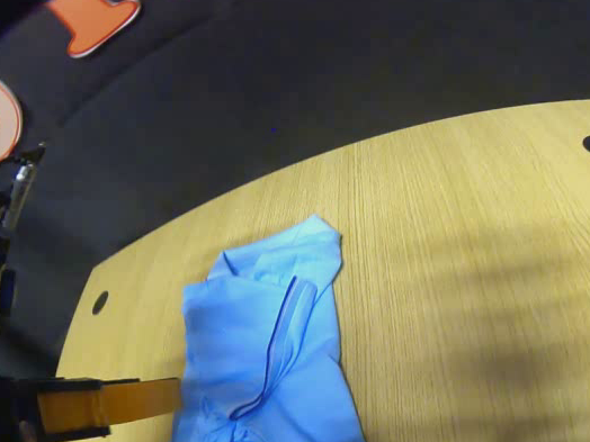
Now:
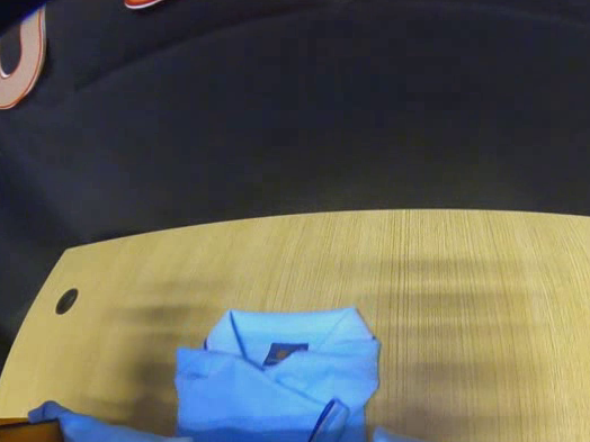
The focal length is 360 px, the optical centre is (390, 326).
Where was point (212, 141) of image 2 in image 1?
[177, 135]
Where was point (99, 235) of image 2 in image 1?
[116, 245]
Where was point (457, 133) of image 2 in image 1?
[355, 66]
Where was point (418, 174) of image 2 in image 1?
[345, 110]
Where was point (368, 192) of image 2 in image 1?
[315, 138]
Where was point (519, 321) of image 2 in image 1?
[463, 192]
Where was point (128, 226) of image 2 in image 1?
[137, 229]
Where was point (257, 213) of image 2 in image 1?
[236, 184]
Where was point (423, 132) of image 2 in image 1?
[329, 74]
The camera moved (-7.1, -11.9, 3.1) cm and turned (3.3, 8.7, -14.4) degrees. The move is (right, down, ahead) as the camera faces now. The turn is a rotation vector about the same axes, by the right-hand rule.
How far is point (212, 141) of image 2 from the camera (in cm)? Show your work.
In image 1: (177, 135)
Lens distortion: too large to triangulate
Estimated depth ≈ 31.3 cm
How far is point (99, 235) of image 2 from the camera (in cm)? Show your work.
In image 1: (116, 245)
Lens distortion: too large to triangulate
Estimated depth ≈ 45.5 cm
